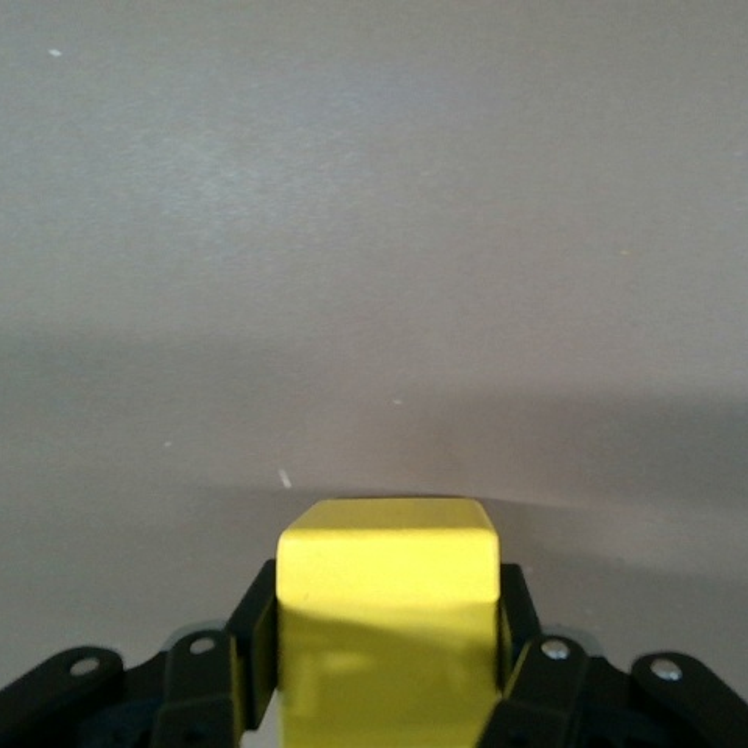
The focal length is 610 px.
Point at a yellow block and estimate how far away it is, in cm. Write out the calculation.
Position in the image: (387, 580)
Endpoints: (279, 623), (496, 623)
Size in the image = 496 - 279 = 217 px
Actual size ≈ 4.8 cm
Distance = focal length * actual size / size in the image = 610 * 4.8 / 217 = 13.5 cm
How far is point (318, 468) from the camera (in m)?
0.18
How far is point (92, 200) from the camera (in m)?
0.18
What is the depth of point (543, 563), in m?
0.18
